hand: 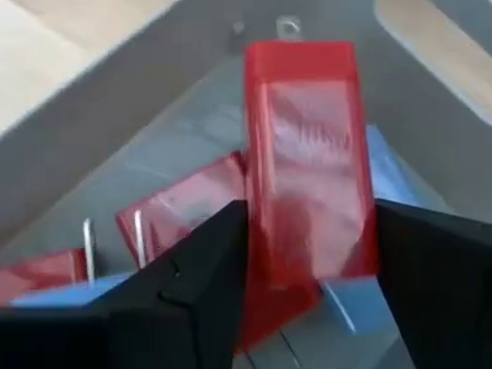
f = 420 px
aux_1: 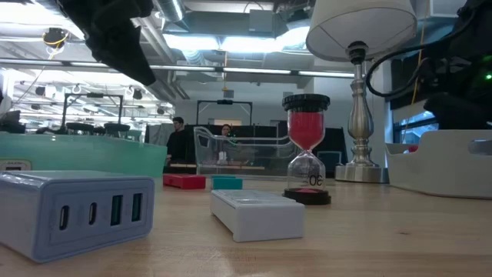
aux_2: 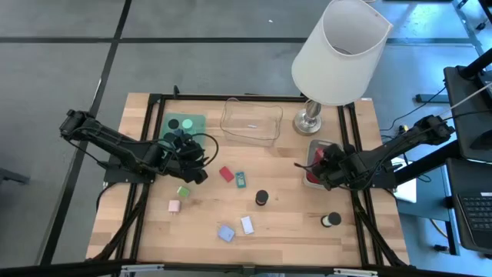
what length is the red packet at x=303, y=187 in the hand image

I'd guess 2.2 inches.

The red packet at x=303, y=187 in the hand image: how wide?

Looks like 1.1 inches.

